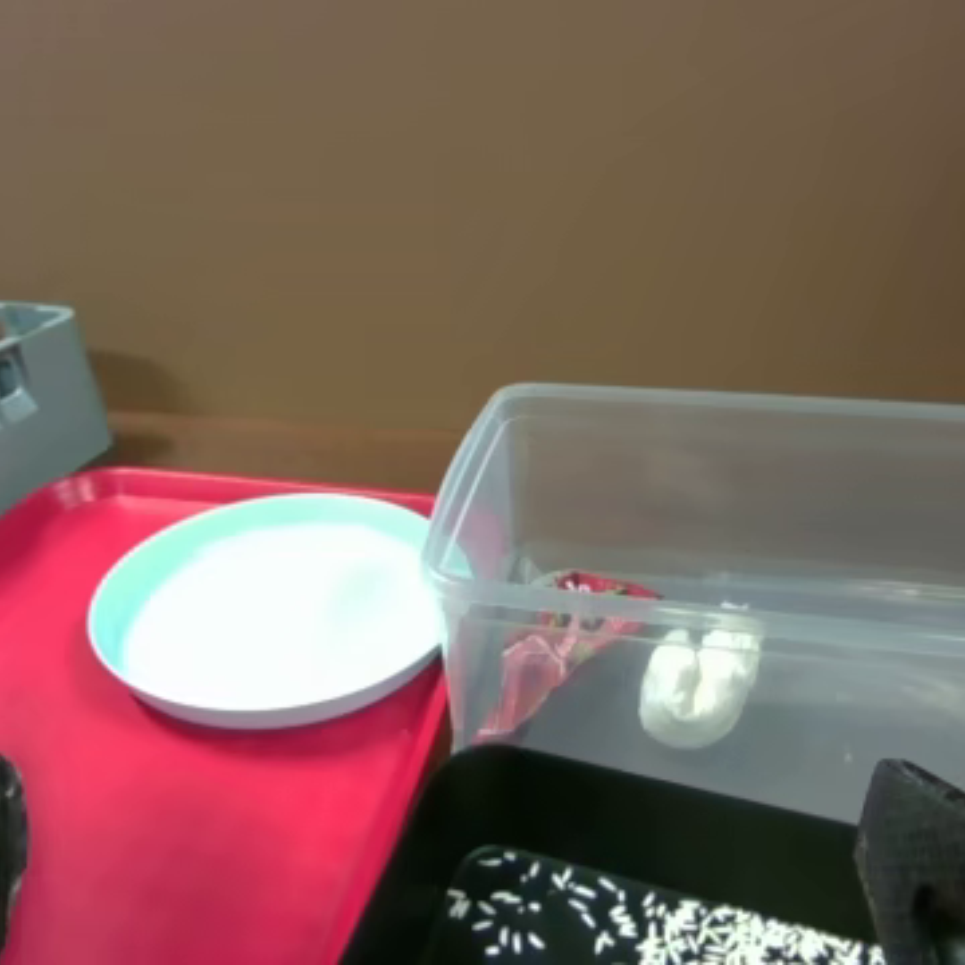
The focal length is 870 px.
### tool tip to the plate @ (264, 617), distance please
roughly 355mm

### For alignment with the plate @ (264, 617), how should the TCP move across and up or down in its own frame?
left 91mm / down 173mm

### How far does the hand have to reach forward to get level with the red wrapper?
roughly 162mm

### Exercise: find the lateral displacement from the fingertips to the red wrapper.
right 39mm

